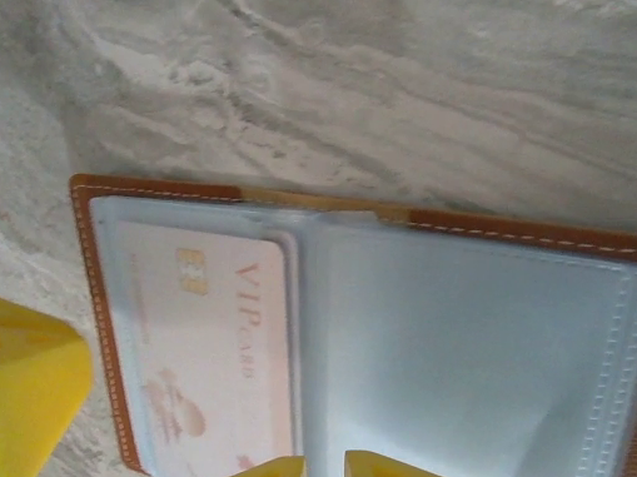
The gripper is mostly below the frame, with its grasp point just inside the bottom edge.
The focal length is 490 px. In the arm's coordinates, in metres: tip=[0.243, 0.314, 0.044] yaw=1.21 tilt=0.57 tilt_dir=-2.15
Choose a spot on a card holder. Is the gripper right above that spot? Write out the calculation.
Card holder: pixel (476, 352)
Going straight down, the gripper lands at: (370, 426)
Offset right in the picture ≈ 0.021 m
Offset up in the picture ≈ 0.023 m
Picture right, in the arm's axes = (cos(yaw), sin(yaw)) = (cos(1.21), sin(1.21)) = (0.353, 0.936)
Picture up, in the arm's axes = (-sin(yaw), cos(yaw)) = (-0.936, 0.353)
Move = offset right · picture right + offset up · picture up = 0.021 · (0.353, 0.936) + 0.023 · (-0.936, 0.353) = (-0.014, 0.028) m
New position = tip + move = (0.243, 0.314) + (-0.014, 0.028) = (0.229, 0.342) m
Length of the move = √((-0.014)² + 0.028²) = 0.031 m
Lined up (within 0.02 m)? 0.031 ≥ 0.02, so no
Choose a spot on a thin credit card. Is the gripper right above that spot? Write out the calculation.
Thin credit card: pixel (207, 291)
Going straight down, the gripper lands at: (370, 426)
Offset right in the picture ≈ -0.046 m
Offset up in the picture ≈ 0.025 m
Picture right, in the arm's axes = (cos(yaw), sin(yaw)) = (cos(1.21), sin(1.21)) = (0.353, 0.936)
Picture up, in the arm's axes = (-sin(yaw), cos(yaw)) = (-0.936, 0.353)
Move = offset right · picture right + offset up · picture up = -0.046 · (0.353, 0.936) + 0.025 · (-0.936, 0.353) = (-0.040, -0.034) m
New position = tip + move = (0.243, 0.314) + (-0.040, -0.034) = (0.203, 0.280) m
Length of the move = √((-0.040)² + (-0.034)²) = 0.052 m
Lined up (within 0.02 m)? 0.052 ≥ 0.02, so no
